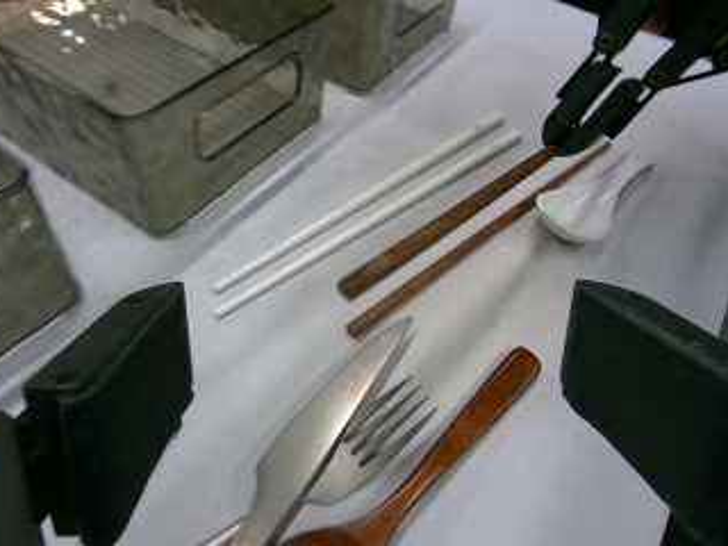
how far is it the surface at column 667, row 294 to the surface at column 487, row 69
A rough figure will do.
23 centimetres

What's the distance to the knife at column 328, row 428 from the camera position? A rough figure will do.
20 centimetres

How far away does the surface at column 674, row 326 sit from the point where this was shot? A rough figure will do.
8 centimetres

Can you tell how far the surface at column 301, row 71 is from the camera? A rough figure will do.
28 centimetres

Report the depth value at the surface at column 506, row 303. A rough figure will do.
26 centimetres

